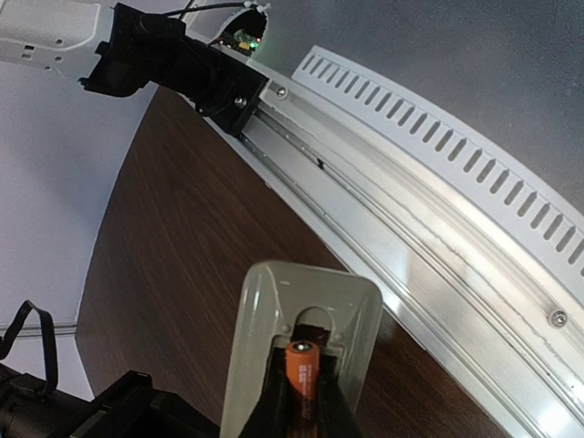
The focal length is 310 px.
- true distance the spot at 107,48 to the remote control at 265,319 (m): 0.257
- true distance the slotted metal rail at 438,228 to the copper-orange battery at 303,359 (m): 0.138
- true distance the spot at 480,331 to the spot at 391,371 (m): 0.067
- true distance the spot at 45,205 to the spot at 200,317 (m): 0.440
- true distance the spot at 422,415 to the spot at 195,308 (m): 0.247
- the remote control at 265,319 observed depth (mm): 92
